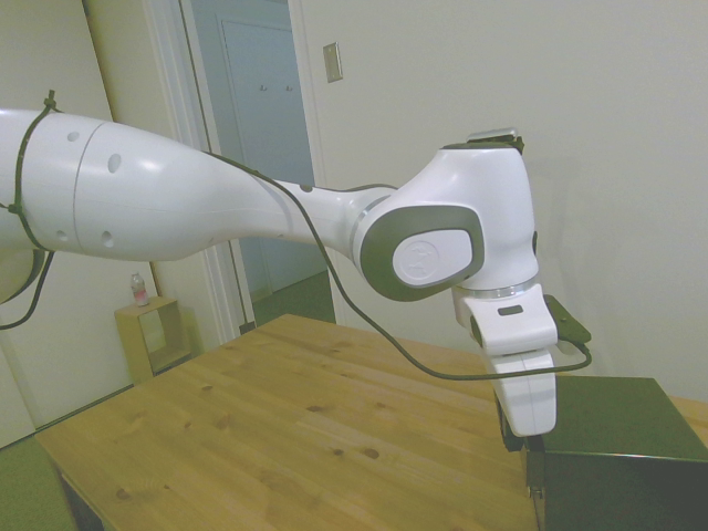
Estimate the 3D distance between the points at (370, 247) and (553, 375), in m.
0.188
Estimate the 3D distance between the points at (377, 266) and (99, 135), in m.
0.233
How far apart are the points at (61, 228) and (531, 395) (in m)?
0.390
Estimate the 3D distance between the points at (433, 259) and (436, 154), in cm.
10.2
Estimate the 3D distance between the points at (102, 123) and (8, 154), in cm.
6.6
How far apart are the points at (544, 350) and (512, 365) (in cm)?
3.1
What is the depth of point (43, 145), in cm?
30.2
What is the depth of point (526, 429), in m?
0.377
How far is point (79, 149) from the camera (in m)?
0.307
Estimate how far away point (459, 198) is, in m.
0.375
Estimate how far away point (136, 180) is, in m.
0.315
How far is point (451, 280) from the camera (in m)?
0.375
